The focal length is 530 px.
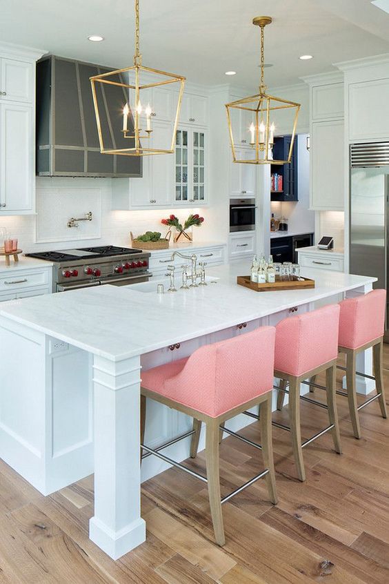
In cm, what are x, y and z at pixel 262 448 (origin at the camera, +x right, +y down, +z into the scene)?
(33, 77, 259)

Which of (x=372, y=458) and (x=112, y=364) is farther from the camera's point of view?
(x=372, y=458)

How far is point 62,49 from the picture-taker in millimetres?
4734

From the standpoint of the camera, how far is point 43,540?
234 cm

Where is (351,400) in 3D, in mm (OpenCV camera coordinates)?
(976, 675, 3285)

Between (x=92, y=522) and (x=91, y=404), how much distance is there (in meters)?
0.64

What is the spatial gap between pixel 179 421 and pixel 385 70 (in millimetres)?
4009

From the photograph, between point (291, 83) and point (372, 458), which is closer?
point (372, 458)

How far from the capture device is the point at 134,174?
5578 millimetres

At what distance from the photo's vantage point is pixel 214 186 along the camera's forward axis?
6.61 meters

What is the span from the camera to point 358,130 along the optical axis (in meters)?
5.30

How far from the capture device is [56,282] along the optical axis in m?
4.82

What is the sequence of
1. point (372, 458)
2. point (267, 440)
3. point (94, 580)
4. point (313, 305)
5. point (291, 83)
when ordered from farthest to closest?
1. point (291, 83)
2. point (313, 305)
3. point (372, 458)
4. point (267, 440)
5. point (94, 580)

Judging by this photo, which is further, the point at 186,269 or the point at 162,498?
the point at 186,269

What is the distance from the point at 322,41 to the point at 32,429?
3.92 meters

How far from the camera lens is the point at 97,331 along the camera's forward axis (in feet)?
7.92

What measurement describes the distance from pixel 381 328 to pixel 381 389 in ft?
1.41

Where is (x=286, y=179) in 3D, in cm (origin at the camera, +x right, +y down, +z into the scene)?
(147, -180, 844)

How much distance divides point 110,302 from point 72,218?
116 inches

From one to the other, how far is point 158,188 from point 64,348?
3.71 m

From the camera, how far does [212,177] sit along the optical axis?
261 inches

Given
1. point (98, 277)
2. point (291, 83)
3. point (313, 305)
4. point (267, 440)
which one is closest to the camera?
point (267, 440)

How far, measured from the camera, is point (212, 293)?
11.0 ft
